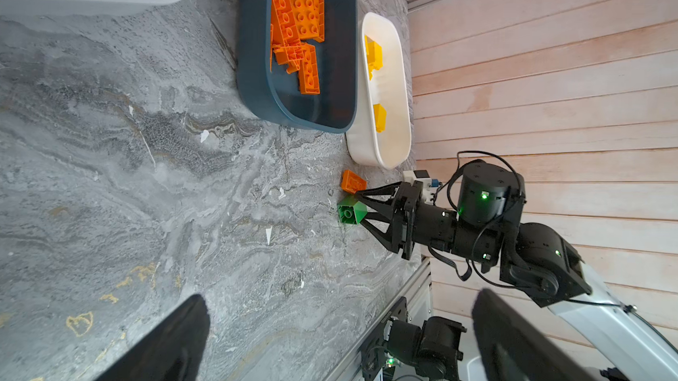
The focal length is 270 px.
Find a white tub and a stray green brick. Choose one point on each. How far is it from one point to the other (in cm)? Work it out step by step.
White tub: at (376, 148), depth ≈ 43.3 cm
Stray green brick: at (351, 210), depth ≈ 44.5 cm
Gap across the image ≈ 10.2 cm
Depth gap = 44.5 − 43.3 = 1.2 cm
Distance = √(gap across the image² + depth gap²) = √(10.2² + 1.2²) = 10.3 cm
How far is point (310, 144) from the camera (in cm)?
40.0
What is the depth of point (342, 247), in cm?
45.3
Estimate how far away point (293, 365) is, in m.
0.35
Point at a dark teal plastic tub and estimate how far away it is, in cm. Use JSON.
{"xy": [271, 96], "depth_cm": 25.8}
